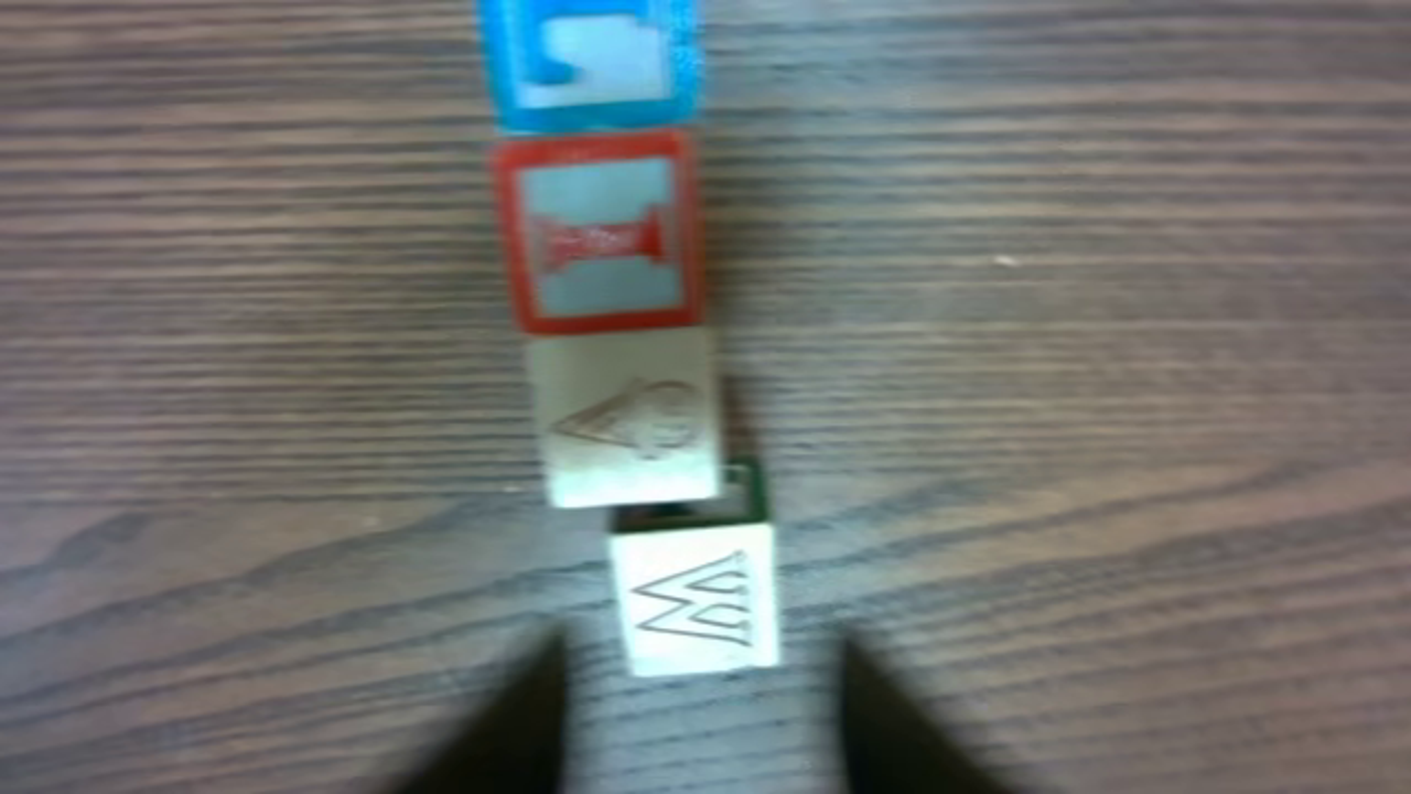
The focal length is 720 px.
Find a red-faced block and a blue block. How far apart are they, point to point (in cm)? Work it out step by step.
Red-faced block: pixel (596, 188), depth ≈ 10.7 cm
Blue block: pixel (596, 58), depth ≈ 10.1 cm
Offset across the image ≈ 1.7 cm
Depth offset = 10.7 − 10.1 = 0.6 cm
Straight-line distance = √(offset across the image² + depth offset²) = √(1.7² + 0.6²) = 1.8 cm
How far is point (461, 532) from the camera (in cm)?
15.7
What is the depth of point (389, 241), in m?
0.138
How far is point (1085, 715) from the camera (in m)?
0.173
